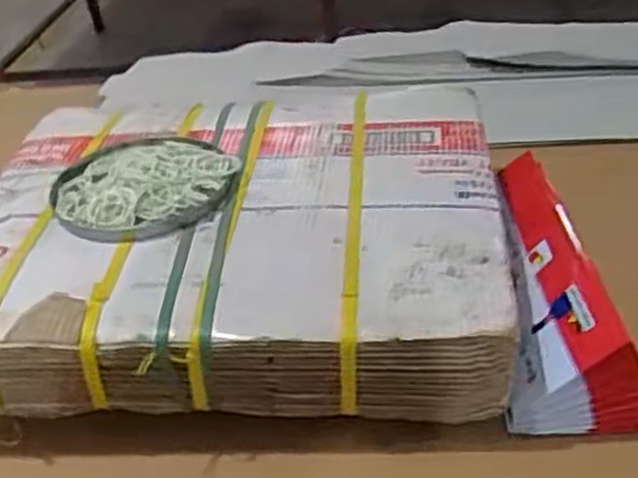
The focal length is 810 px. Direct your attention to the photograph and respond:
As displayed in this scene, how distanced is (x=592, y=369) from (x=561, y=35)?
29.94 inches

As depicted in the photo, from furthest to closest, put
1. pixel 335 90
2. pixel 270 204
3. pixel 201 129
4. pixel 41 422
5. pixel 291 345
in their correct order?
pixel 335 90
pixel 201 129
pixel 270 204
pixel 41 422
pixel 291 345

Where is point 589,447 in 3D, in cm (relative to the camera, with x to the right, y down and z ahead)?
(21.4, 16.5, 63.6)

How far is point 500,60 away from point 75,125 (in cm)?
61.7

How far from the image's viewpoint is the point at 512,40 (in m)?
1.22

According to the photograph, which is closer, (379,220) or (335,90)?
(379,220)

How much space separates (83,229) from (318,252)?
0.708 ft

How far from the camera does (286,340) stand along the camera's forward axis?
0.60 m

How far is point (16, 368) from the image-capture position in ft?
2.11

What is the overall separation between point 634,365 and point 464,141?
298 millimetres

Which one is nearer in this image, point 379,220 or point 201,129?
point 379,220

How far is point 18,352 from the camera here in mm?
633

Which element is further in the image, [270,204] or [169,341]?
[270,204]

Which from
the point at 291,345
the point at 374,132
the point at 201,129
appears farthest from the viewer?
the point at 201,129

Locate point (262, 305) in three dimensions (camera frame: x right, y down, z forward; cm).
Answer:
(-4.4, 5.2, 63.5)

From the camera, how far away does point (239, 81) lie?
1.34 m

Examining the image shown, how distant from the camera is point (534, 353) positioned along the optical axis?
0.66 m

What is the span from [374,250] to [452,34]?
0.69m

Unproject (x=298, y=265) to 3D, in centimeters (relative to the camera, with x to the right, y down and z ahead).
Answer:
(-1.7, 2.2, 67.3)

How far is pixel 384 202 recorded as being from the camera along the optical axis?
28.67 inches

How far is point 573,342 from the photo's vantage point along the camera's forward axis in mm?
627

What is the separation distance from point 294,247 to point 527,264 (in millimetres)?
209

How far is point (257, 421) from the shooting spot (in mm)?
655
